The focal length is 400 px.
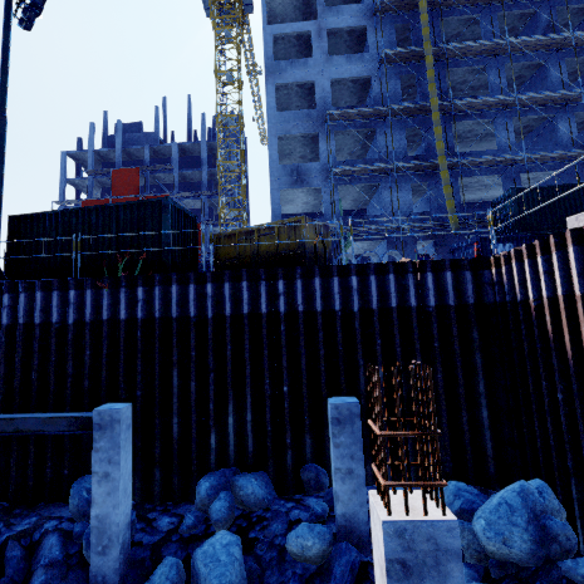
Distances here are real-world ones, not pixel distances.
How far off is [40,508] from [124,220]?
27.4 feet

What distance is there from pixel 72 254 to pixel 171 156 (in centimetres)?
4999

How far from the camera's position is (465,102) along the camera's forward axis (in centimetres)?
2615

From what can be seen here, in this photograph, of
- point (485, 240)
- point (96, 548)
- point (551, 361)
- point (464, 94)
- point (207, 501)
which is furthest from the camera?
point (464, 94)

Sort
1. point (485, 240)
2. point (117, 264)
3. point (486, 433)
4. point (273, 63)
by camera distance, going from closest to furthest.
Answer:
1. point (486, 433)
2. point (117, 264)
3. point (485, 240)
4. point (273, 63)

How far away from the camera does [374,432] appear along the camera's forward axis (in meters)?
3.92

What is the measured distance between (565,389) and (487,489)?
349cm

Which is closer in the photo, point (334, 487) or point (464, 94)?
point (334, 487)

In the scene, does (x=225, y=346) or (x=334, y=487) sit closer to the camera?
(x=334, y=487)

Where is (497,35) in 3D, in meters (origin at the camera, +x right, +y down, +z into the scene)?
(14.40, -18.16, 28.32)

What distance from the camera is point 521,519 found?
727cm

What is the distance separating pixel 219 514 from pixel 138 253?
25.1ft

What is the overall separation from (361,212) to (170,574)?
31330 mm

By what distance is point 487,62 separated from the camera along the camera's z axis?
28.2m

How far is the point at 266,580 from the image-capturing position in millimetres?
8254

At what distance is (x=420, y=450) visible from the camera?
3.60 meters

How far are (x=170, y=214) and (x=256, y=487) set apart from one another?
813cm

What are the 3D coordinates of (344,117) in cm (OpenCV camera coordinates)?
(353, -1210, 2721)

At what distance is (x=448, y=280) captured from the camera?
36.5 ft

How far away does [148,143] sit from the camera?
56939 millimetres

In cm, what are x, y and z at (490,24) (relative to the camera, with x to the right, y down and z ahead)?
(1396, -1907, 2839)

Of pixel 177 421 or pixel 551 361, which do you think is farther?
pixel 177 421

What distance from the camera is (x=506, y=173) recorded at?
27.6 meters
